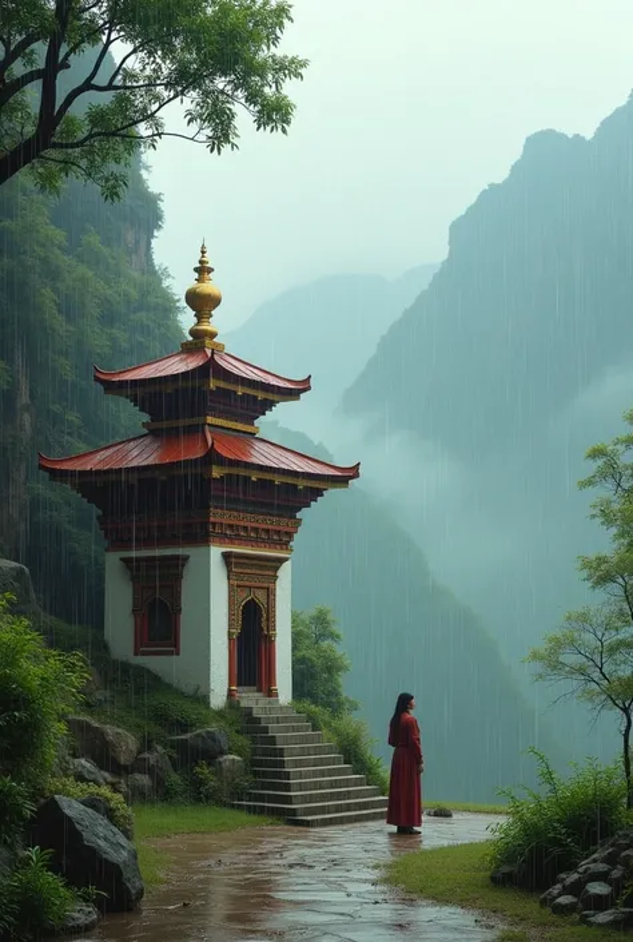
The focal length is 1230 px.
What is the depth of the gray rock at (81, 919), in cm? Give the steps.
Edges: (62, 921), (99, 920)
Real size ≈ 23.5 cm
Size in pixels = √((99 − 62)² + (921 − 920)²) = 37 px
Depth = focal length × real size ÷ size in pixels = 1230 × 23.5 ÷ 37 = 781.2 cm
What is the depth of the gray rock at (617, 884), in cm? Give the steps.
Edges: (623, 868), (614, 897)
Real size ≈ 19.8 cm
Size in pixels = √((623 − 614)² + (897 − 868)²) = 30 px
Depth = focal length × real size ÷ size in pixels = 1230 × 19.8 ÷ 30 = 811.8 cm
